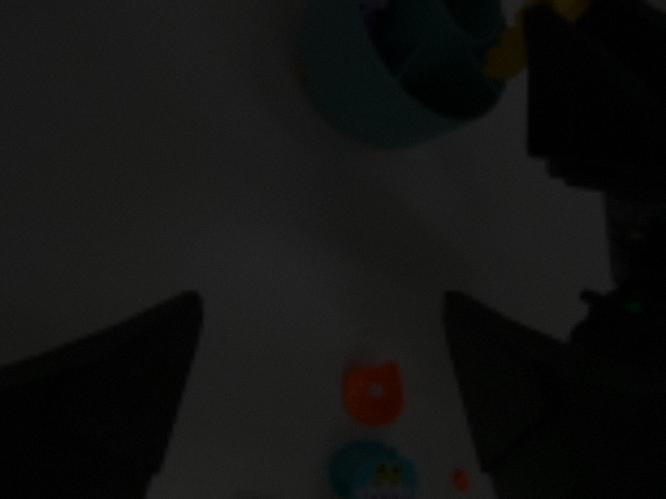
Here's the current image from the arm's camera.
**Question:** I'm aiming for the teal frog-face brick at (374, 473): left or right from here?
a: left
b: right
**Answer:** b

